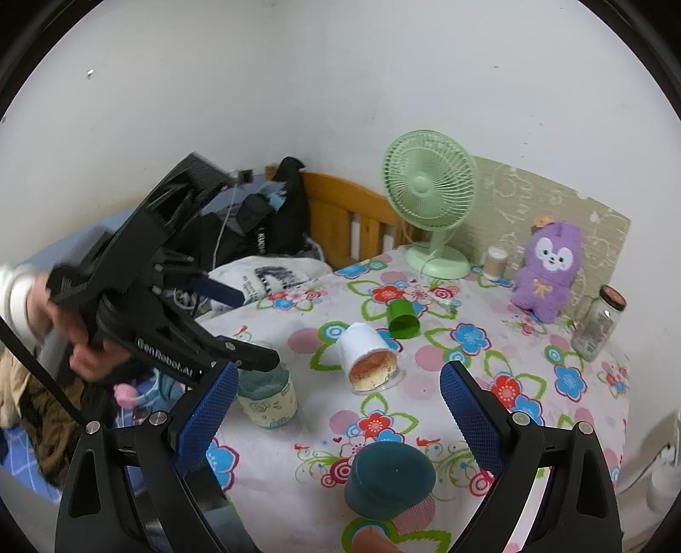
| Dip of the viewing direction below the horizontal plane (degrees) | 31 |
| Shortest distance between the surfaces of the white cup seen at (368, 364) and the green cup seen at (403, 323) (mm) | 54 |
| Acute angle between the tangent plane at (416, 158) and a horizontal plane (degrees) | 80 |
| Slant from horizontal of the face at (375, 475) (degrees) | 3 |
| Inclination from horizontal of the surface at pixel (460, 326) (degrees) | 0 |
